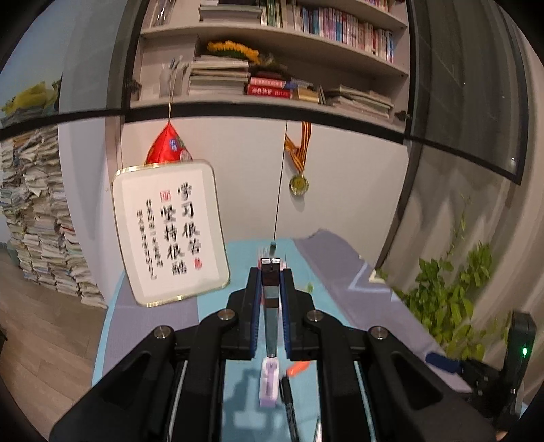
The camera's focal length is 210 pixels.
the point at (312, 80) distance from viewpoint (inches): 29.6
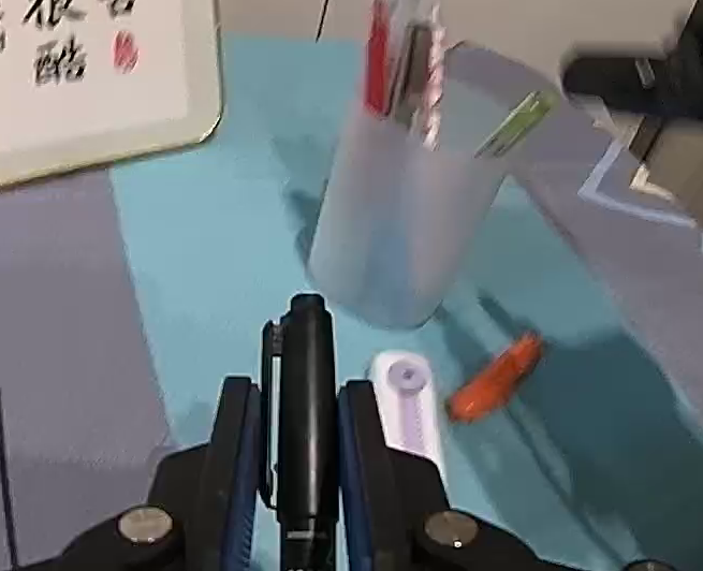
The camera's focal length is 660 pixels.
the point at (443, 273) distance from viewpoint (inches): 11.3
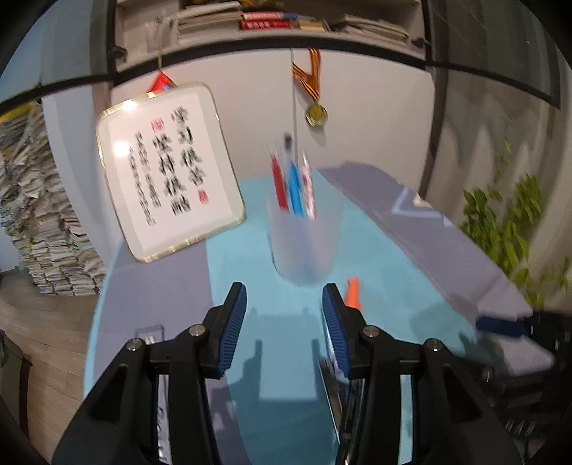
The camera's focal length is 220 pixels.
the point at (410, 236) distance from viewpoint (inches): 11.7
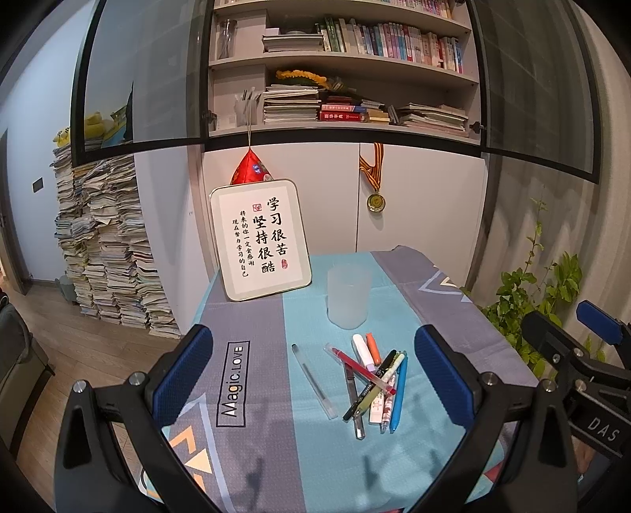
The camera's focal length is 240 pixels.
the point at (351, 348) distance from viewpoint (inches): 14.6
